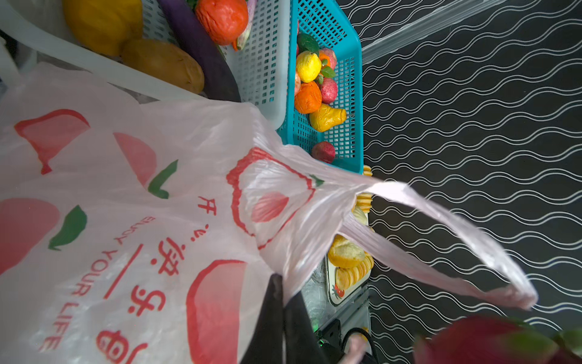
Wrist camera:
Prompt: What's the straight distance from the surface at (293, 278) over to the surface at (418, 290)?
Response: 68.1 cm.

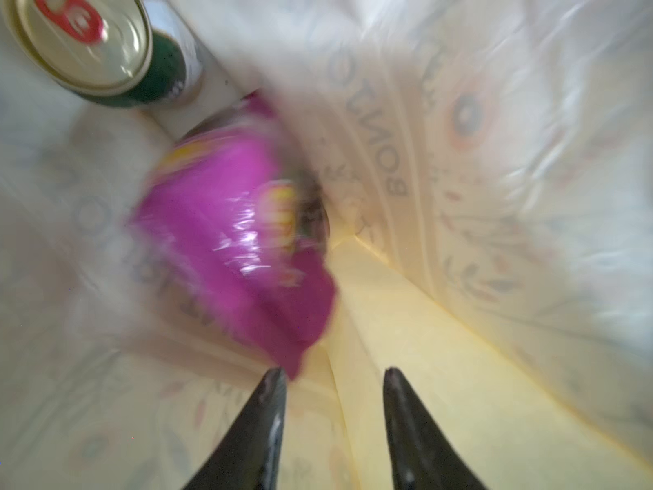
Prompt: What's the straight distance from the surface at (234, 455) over to the surface at (425, 437)?
Response: 4.5 cm.

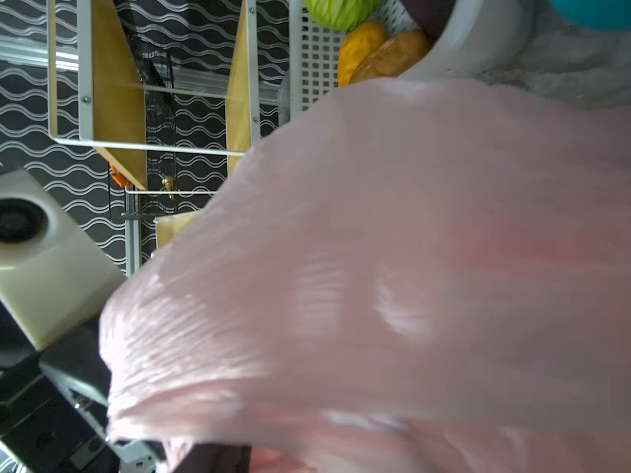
Prompt: What's the straight distance from the surface at (464, 45) over to the surface at (150, 237)?
Response: 75.7 cm.

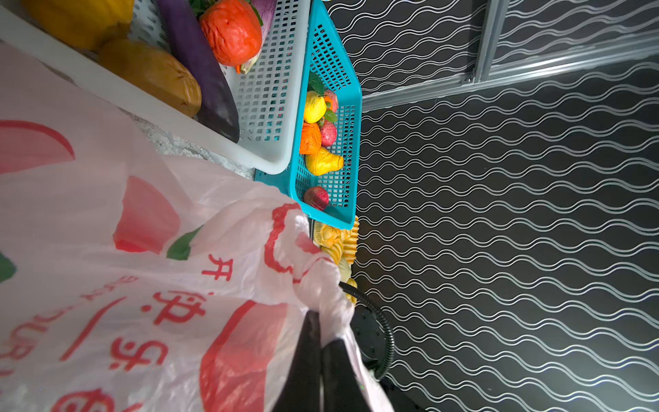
Prompt: What's the straight distance from the surface at (455, 262) over to the surface at (454, 394)?
Response: 29.8 cm.

